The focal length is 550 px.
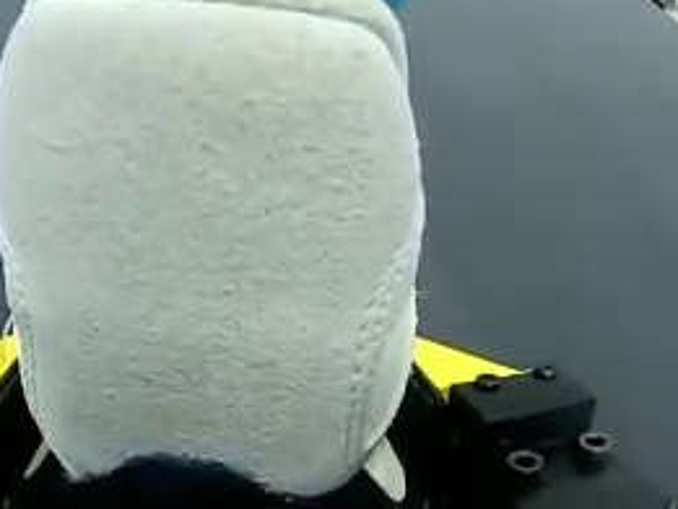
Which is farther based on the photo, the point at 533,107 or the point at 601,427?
the point at 533,107

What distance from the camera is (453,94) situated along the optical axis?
10.51 inches

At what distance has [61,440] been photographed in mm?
68

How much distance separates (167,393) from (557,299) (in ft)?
0.50

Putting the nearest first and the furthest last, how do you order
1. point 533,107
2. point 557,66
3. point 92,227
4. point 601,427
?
point 92,227, point 601,427, point 533,107, point 557,66

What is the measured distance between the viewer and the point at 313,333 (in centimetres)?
6.7

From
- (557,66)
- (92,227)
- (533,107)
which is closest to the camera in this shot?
(92,227)

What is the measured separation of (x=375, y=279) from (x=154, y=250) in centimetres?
2.6

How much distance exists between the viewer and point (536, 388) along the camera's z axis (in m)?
0.08

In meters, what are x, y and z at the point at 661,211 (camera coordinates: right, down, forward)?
(0.150, -0.010, 0.223)

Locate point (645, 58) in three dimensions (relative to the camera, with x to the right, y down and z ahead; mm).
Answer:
(234, -125, 343)

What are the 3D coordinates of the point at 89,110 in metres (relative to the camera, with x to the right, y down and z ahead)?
(-0.026, -0.015, 0.053)

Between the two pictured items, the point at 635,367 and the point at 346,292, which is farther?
the point at 635,367

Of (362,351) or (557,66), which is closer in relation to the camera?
(362,351)

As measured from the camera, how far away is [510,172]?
0.23m

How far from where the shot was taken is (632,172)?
0.24 m

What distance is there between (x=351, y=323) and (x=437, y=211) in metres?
0.14

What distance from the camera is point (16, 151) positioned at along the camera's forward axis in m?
0.05

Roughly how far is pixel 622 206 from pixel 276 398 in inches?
8.18

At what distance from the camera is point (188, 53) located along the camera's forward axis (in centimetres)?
5.3

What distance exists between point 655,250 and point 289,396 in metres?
0.20

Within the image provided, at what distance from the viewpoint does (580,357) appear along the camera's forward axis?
0.17m

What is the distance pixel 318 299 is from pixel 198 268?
1.4cm
